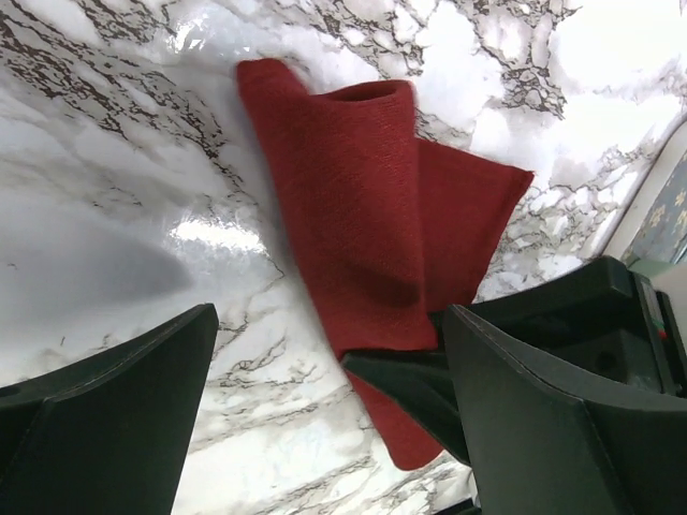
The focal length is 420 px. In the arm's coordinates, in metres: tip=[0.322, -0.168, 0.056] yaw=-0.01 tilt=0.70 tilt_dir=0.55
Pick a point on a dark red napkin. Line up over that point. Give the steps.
Dark red napkin: at (394, 215)
Where the gripper would land: (275, 267)
Offset right in the image ≈ 0.035 m
Offset up in the image ≈ 0.027 m
Image right, in the arm's axes = (cos(yaw), sin(yaw)) = (cos(-0.01), sin(-0.01)) = (1.000, -0.010)
Image up, in the arm's axes = (-sin(yaw), cos(yaw)) = (0.010, 1.000)
Move = offset right × image right + offset up × image up = 0.035 × (1.000, -0.010) + 0.027 × (0.010, 1.000) = (0.035, 0.027) m
Goal = tip + move = (0.322, -0.168) + (0.035, 0.027) = (0.357, -0.141) m
Distance to move = √(0.035² + 0.027²) = 0.044 m
Lined up before moving (within 0.02 m)? 0.044 ≥ 0.02, so no
